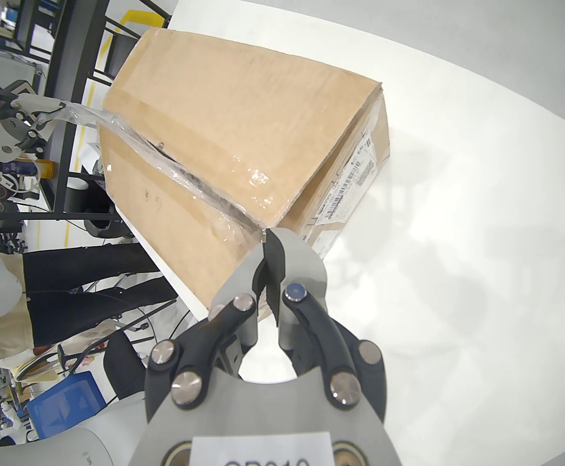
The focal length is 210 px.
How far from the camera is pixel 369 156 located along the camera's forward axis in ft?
0.632

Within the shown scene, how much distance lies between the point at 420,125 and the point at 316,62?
0.183 m

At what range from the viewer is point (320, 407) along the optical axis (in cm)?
5.4

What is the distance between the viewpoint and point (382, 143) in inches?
8.02

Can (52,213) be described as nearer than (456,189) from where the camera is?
No

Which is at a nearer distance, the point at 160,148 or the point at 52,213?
the point at 160,148

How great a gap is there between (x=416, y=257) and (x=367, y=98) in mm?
210

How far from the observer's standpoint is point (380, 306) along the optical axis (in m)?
0.286

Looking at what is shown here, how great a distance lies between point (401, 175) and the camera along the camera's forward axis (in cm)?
26.6

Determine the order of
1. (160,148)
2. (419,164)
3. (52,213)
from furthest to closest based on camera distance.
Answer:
1. (52,213)
2. (419,164)
3. (160,148)

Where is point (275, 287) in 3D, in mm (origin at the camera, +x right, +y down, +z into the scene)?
(-3, 28, 104)

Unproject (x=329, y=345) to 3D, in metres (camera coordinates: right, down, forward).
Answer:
(0.015, 0.036, 0.067)

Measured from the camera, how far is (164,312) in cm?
142.0

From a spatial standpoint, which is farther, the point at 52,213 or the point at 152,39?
the point at 52,213

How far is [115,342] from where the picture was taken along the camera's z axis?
103.4cm

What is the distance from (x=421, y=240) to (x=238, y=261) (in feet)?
0.740

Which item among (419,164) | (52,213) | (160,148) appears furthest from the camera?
(52,213)

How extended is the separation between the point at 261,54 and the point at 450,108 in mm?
227

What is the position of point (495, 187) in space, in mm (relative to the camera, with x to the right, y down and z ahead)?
(235, -48, 219)

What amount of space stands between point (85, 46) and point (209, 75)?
2.024 feet

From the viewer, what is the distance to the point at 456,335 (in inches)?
9.61

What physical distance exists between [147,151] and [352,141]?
199 millimetres

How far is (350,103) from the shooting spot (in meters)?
0.135
